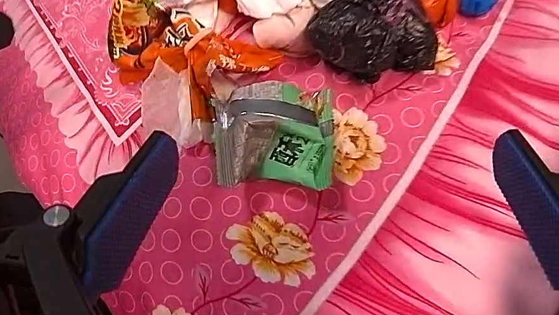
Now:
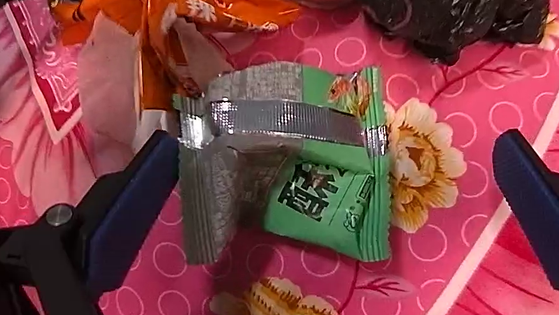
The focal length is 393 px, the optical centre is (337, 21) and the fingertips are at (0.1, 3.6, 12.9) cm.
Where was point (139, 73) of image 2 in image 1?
[186, 98]
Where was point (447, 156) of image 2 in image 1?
[373, 140]
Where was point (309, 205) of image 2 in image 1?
[287, 159]
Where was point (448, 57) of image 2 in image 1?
[370, 79]
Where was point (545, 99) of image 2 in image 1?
[439, 105]
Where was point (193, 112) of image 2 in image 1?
[222, 111]
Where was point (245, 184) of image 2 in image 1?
[251, 150]
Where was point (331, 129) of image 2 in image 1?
[300, 117]
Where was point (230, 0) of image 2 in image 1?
[238, 53]
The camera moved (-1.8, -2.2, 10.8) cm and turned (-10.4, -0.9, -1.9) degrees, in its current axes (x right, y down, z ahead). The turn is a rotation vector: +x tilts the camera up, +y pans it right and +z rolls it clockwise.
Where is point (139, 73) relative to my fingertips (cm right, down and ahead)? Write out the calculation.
Same point in image 1: (186, 98)
Lens distortion: noticeable, but triangulation still works here
With the camera's turn undone = (186, 98) rotated by (10.4, 0.9, 1.9) degrees = (194, 21)
Disparity in x = 194 - 139 = 55 px
Pixels from centre = 194 - 337 = -143 px
Depth = (focal length × move right - pixels from centre × move ahead) / disparity = (393 × (-1.8) - (-143) × 10.8) / 55 = (-707.4 - (-1544.4)) / 55 = 837 / 55 = 15.2 cm
Right of the camera ≈ -8.6 cm
Down from the camera ≈ 2.2 cm
Offset = (right, down, depth) - fingertips = (-8.6, 2.2, 15.2) - (0.1, 3.6, 12.9) = (-8.7, -1.4, 2.3) cm
Is that point where the fingertips would close? no
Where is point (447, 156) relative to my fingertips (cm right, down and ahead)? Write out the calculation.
Same point in image 1: (373, 140)
Lens distortion: noticeable, but triangulation still works here
With the camera's turn undone = (373, 140) rotated by (10.4, 0.9, 1.9) degrees = (375, 67)
Disparity in y = 67 - 156 = -89 px
Pixels from centre = 67 - 21 = 46 px
Depth = (focal length × move down - pixels from centre × move ahead) / disparity = (393 × (-2.2) - 46 × 10.8) / (-89) = (-864.6 - 496.8) / (-89) = -1361.4 / (-89) = 15.3 cm
Right of the camera ≈ 4.6 cm
Down from the camera ≈ 5.6 cm
Offset = (right, down, depth) - fingertips = (4.6, 5.6, 15.3) - (0.1, 3.6, 12.9) = (4.5, 2.0, 2.4) cm
Is that point where the fingertips would close? no
